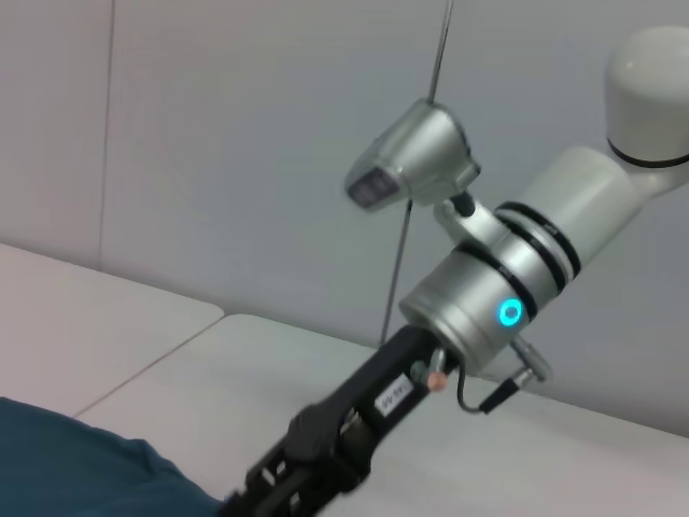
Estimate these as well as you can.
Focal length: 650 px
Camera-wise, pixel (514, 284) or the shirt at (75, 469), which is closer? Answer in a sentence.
Looking at pixel (514, 284) and the shirt at (75, 469), the camera sits closer to pixel (514, 284).
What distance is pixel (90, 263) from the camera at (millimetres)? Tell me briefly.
In camera coordinates, pixel (90, 263) has a depth of 874 mm.
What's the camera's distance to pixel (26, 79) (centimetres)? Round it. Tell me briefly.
In camera coordinates, pixel (26, 79) has a depth of 83 cm.
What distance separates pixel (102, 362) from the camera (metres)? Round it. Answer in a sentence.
From the viewpoint of this photo, pixel (102, 362) is 0.63 m away.
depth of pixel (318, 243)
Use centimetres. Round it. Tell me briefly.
From the lens, pixel (318, 243) is about 77 cm away.
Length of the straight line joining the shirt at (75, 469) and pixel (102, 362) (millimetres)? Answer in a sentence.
In the real scene, the shirt at (75, 469) and pixel (102, 362) are separated by 175 mm, point to point.
